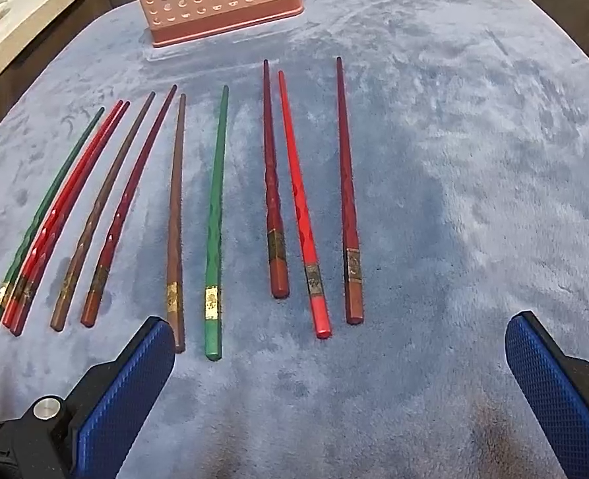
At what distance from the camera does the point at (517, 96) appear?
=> The point at (517, 96) sits about 26.8cm away.
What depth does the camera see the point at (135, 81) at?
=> 38.8cm from the camera.
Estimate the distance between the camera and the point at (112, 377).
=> The camera is 8.6cm from the point at (112, 377).
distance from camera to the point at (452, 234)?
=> Maybe 20.8cm.
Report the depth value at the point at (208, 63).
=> 37.7cm from the camera.
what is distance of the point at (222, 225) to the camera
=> Roughly 24.6cm.
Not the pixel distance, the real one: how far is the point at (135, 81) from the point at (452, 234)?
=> Best guess: 35.2cm.
